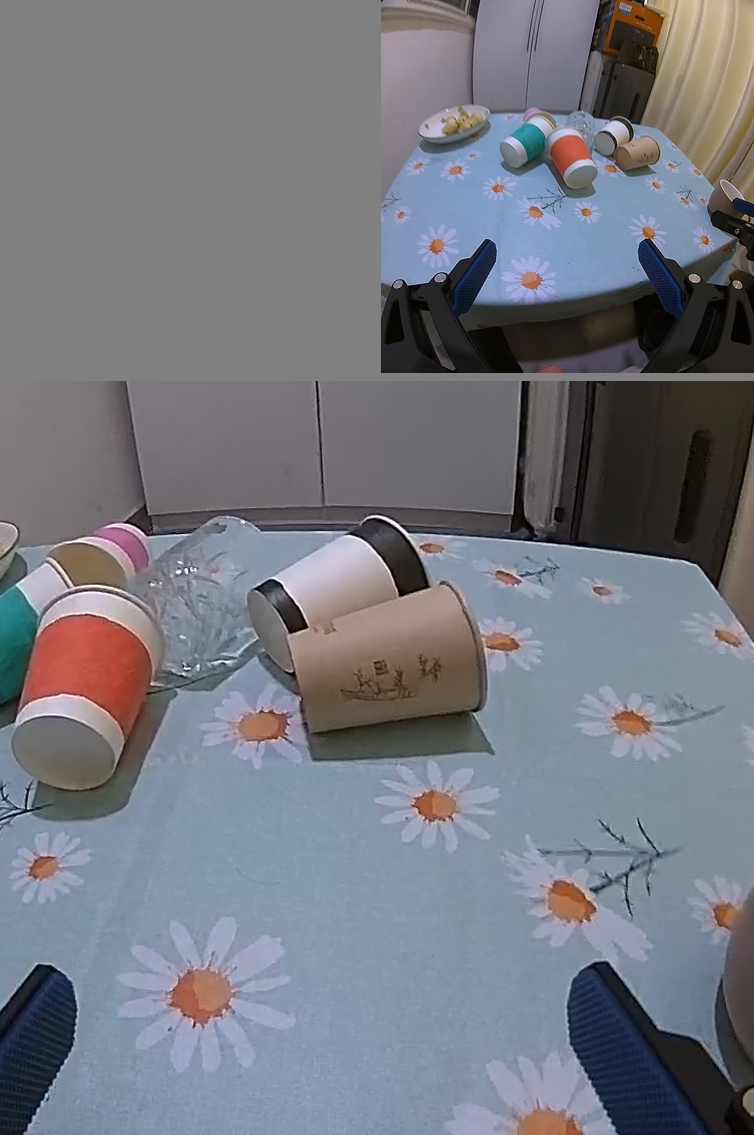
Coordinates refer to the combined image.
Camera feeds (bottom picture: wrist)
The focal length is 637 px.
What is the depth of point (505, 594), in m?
0.425
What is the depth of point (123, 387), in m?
1.385
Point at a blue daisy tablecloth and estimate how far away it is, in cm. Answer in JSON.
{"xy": [326, 860], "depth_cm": 26.8}
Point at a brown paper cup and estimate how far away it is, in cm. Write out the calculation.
Pixel: (393, 674)
Opposite edges: (298, 681), (480, 642)
Apparent size = sqrt((480 - 298)^2 + (681 - 642)^2) = 186 px
Real size: about 8.7 cm
Depth = focal length * real size / apparent size = 637 * 8.7 / 186 = 29.8 cm
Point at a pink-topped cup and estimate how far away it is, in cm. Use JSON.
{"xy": [109, 555], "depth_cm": 36.9}
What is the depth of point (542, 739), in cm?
31.5
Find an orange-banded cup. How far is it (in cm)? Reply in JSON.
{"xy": [84, 689], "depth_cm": 27.8}
